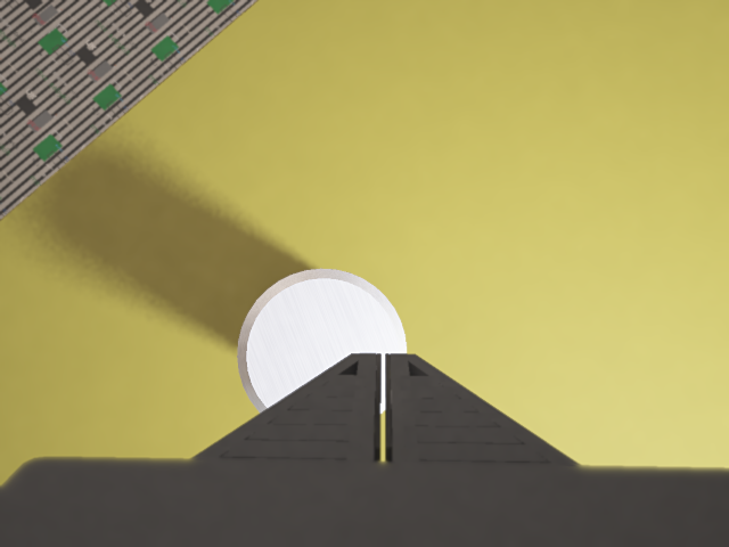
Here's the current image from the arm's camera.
Of the can at (312, 332) and the surface at (44, 165), the one farther from the camera is the surface at (44, 165).
Comparing the surface at (114, 60) with the surface at (453, 107), the object at greater depth is the surface at (114, 60).
The surface at (595, 80) lies at roughly 34 centimeters from the camera.
The surface at (701, 440) has a depth from the camera of 33 centimeters.
Seen from the camera, the surface at (711, 68) lies at a depth of 35 centimeters.
Seen from the camera, the surface at (481, 310) lies at a depth of 32 centimeters.
